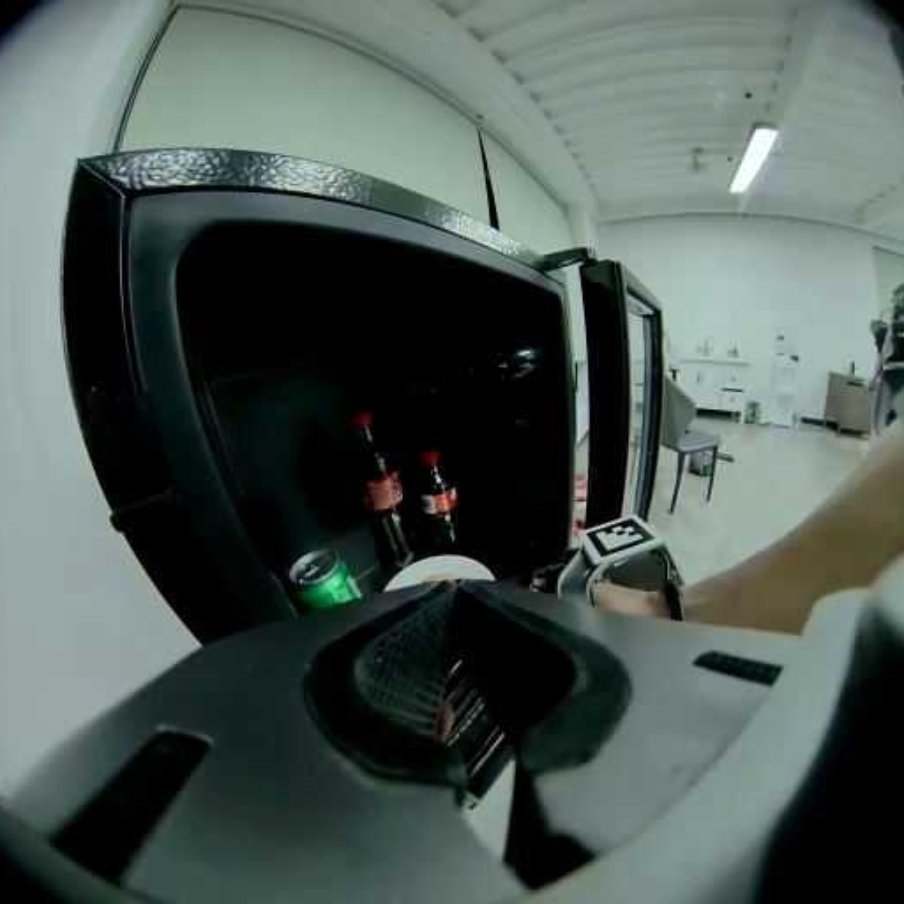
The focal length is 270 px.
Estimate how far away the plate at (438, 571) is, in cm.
40.8
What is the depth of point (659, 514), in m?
1.40
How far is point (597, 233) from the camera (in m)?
2.74
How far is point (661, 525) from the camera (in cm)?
131.2
